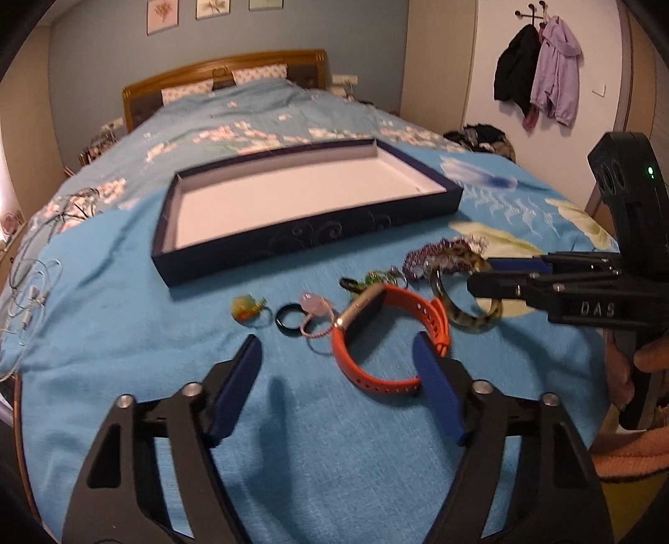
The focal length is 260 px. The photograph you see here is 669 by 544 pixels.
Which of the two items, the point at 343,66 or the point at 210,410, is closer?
the point at 210,410

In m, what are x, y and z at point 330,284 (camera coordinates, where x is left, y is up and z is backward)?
(0.005, -0.010, -0.180)

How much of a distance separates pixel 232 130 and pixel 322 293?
791 mm

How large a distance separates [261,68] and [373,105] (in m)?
1.172

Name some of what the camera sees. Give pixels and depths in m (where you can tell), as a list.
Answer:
- tortoiseshell bangle [464,301]
- empty dark blue box [310,245]: 0.207 m
- wooden headboard [226,71]: 1.473 m
- black ring [289,320]
- orange watch [387,335]: 0.152 m

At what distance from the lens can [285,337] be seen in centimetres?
14.8

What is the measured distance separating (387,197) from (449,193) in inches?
2.75

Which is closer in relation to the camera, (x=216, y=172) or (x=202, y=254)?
(x=202, y=254)

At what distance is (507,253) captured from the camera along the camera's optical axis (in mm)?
214

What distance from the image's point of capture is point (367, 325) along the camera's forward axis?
0.157 m

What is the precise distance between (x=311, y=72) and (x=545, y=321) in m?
2.369

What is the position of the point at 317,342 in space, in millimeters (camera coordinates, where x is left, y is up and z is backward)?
(11, -42, -146)

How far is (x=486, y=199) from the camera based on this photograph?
0.298m

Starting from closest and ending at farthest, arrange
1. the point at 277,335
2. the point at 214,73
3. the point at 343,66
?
the point at 277,335 → the point at 214,73 → the point at 343,66

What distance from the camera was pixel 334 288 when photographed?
17.8cm

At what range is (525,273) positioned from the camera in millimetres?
120

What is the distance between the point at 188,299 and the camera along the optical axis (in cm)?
16.3

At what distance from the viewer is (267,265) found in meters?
0.192
